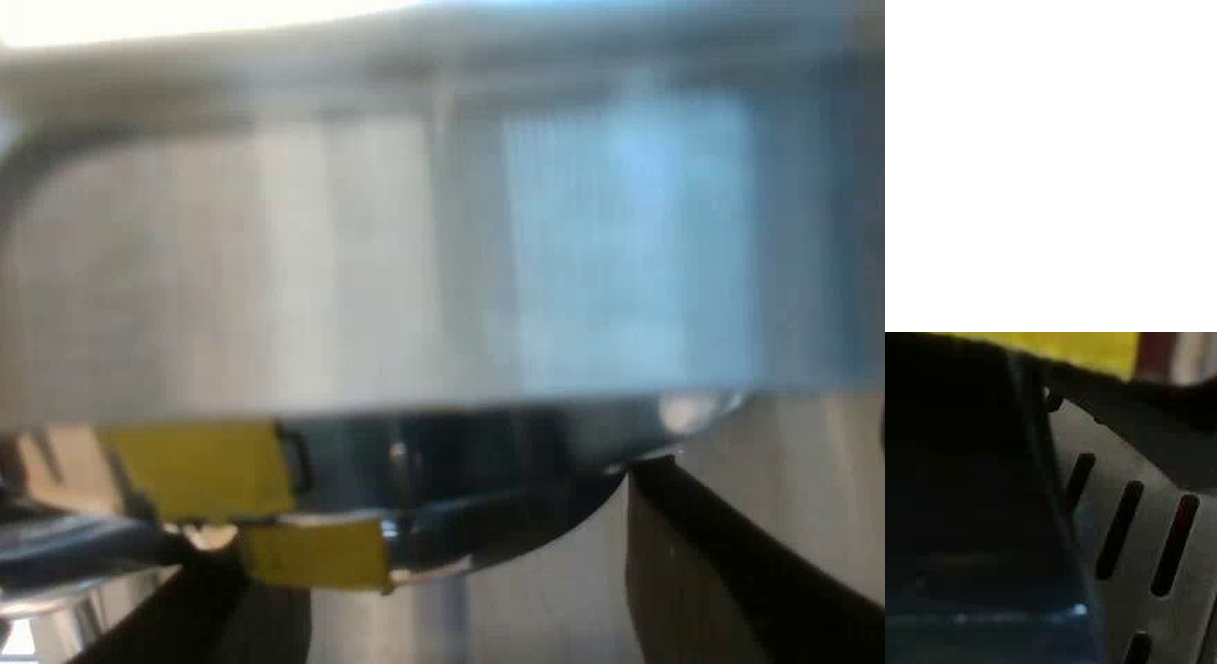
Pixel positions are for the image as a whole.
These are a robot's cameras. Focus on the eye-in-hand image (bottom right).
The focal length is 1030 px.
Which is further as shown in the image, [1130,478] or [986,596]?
[1130,478]

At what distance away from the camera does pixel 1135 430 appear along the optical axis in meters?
0.18

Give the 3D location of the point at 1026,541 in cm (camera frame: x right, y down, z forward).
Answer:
(-0.2, 0.4, 9.7)

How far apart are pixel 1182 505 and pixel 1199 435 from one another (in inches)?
4.98

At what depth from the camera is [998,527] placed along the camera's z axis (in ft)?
0.32

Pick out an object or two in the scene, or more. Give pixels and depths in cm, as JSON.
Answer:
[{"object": "handle", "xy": [957, 592], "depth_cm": 9.1}, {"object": "slotted drip tray", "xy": [1147, 550], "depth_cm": 28.3}]

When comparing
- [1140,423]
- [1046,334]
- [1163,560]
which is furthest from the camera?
[1163,560]

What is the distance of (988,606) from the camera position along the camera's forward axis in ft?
0.30

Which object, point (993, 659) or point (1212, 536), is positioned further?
point (1212, 536)

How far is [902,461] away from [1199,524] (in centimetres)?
19.6

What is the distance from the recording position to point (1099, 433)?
0.31 metres

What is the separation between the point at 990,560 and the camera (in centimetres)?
9.4

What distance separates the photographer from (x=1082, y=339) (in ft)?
0.27

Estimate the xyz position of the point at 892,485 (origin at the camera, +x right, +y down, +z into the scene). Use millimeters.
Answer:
(-15, -1, 99)

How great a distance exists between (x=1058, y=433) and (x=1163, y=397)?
0.14 m

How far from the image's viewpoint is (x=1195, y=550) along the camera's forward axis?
0.931 ft

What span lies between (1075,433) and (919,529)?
0.708 ft

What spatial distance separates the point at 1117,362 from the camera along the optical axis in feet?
0.27
